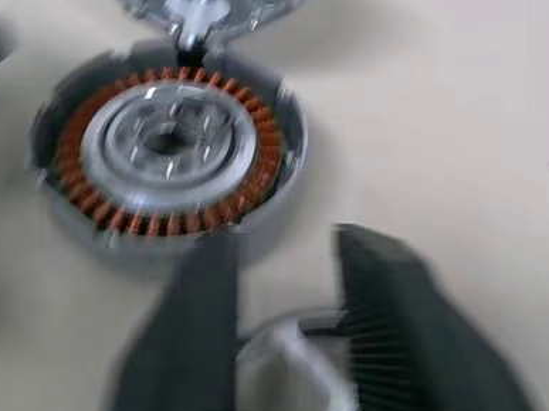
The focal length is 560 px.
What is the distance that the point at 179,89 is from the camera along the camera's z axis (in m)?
0.20

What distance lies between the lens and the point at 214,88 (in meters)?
0.20

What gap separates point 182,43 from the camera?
205 mm

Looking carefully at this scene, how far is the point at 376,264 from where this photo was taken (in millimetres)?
85

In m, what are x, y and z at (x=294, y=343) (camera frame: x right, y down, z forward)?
(0.005, 0.035, 0.147)

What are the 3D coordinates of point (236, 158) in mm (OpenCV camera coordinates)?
(-13, -15, 181)

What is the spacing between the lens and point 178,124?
190 mm

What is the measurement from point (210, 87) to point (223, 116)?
17mm

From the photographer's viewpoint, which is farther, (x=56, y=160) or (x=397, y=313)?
(x=56, y=160)

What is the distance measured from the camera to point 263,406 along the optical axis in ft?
0.47

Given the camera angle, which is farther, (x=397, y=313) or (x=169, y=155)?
(x=169, y=155)

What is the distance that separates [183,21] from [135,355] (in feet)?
0.53

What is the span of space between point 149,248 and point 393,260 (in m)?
0.09

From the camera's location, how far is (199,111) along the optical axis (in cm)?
19.4

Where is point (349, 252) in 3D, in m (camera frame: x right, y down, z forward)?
(0.013, 0.008, 0.099)

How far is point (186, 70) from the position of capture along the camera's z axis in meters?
0.21

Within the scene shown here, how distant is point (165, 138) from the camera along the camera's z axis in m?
0.19

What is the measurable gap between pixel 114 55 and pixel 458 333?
0.559 feet

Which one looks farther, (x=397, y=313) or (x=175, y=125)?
(x=175, y=125)

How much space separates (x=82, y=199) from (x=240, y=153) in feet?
0.17
